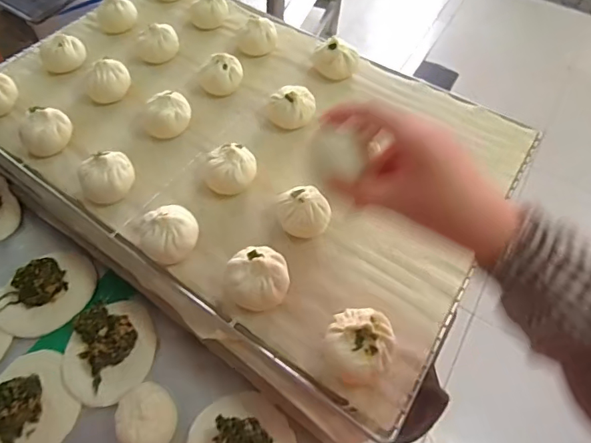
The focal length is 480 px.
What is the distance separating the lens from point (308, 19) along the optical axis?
6.101 feet

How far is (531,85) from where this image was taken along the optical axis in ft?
6.498

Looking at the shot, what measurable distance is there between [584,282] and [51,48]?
591 mm

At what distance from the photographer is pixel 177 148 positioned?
0.524 metres

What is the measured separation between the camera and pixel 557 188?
1782 millimetres

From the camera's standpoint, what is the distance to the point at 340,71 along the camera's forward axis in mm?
583

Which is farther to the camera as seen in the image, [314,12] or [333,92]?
[314,12]

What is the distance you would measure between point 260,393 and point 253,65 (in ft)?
1.295

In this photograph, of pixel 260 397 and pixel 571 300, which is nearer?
pixel 571 300

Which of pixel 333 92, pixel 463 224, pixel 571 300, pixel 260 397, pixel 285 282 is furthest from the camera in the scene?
pixel 333 92

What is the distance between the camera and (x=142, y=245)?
1.447 ft

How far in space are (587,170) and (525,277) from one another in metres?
1.718

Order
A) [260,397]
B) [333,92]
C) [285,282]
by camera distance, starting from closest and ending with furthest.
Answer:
1. [285,282]
2. [260,397]
3. [333,92]

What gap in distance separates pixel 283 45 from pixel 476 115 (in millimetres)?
255

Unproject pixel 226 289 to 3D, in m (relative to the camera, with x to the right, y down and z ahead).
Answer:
(-0.064, 0.059, 0.437)

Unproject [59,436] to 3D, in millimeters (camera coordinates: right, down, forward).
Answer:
(-216, 194, 442)

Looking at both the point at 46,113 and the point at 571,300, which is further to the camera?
the point at 46,113

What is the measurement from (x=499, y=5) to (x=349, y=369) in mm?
2035

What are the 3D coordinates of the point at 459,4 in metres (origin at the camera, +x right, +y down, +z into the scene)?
(0.707, -0.949, 2.091)

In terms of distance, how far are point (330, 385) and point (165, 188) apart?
24.5 centimetres

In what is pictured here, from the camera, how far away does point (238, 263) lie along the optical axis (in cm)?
41.5

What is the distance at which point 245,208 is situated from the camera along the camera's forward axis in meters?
0.488

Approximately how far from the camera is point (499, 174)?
0.542 metres
